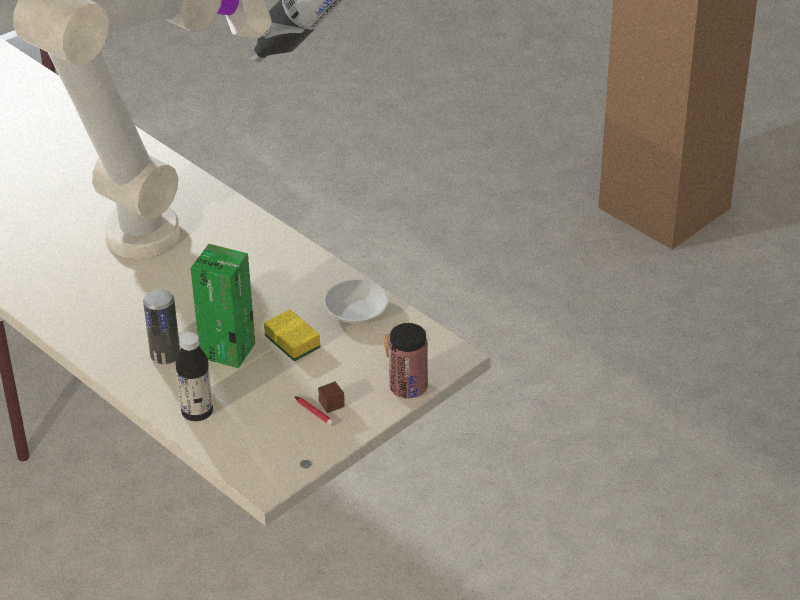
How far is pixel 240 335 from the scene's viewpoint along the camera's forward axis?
328.4 centimetres

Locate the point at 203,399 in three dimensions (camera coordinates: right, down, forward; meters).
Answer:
(-0.328, 0.166, 3.189)

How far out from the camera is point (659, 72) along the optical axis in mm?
4742

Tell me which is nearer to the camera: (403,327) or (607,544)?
(403,327)

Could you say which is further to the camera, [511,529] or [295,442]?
[511,529]

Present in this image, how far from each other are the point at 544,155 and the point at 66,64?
236.1cm

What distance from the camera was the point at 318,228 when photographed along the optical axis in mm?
5117

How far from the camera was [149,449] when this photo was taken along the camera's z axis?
4.491 m

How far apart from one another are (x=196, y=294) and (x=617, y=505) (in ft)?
4.806

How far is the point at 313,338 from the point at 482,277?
1.674m

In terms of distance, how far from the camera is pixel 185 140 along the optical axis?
5.429m

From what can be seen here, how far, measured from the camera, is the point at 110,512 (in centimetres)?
433.9

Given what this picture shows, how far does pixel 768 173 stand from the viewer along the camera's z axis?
5279 millimetres

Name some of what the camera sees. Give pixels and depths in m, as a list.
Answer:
- bottle (293,17): 3.670 m

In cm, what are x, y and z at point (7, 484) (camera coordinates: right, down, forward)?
(-90.6, 42.6, 441.0)

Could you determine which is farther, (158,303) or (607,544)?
(607,544)

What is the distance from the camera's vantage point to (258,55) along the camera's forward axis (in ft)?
12.420

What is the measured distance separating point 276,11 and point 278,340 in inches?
28.48
